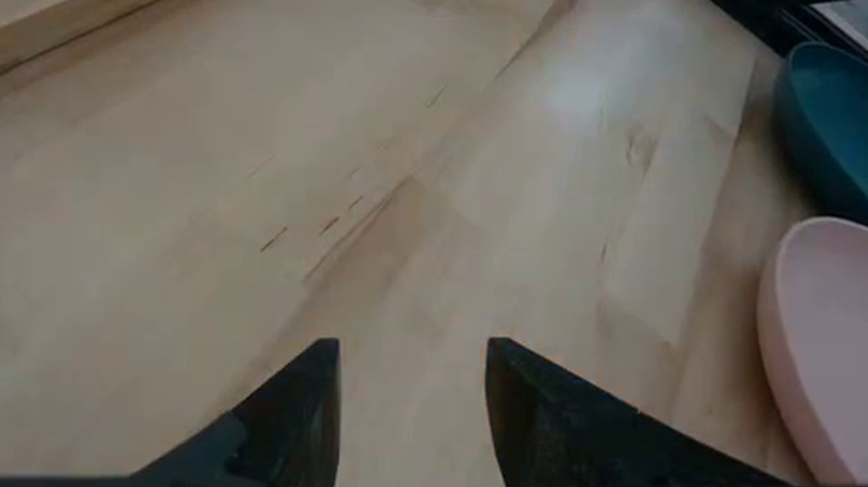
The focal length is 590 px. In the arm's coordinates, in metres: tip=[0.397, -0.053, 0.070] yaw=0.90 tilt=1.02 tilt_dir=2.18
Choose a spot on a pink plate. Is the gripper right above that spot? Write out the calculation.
Pink plate: at (850, 294)
Where the gripper would land: (291, 474)
Gap right in the picture ~ 0.304 m
Gap up in the picture ~ 0.125 m
Picture right, in the arm's axes = (cos(yaw), sin(yaw)) = (cos(0.90), sin(0.90)) = (0.622, 0.783)
Picture up, in the arm's axes = (-sin(yaw), cos(yaw)) = (-0.783, 0.622)
Move = gap right * picture right + gap up * picture up = 0.304 * (0.622, 0.783) + 0.125 * (-0.783, 0.622) = (0.091, 0.316) m
New position = tip + move = (0.397, -0.053) + (0.091, 0.316) = (0.488, 0.263) m
Distance to move = sqrt(0.091**2 + 0.316**2) = 0.329 m
Lined up (within 0.02 m)? 0.329 >= 0.02, so no
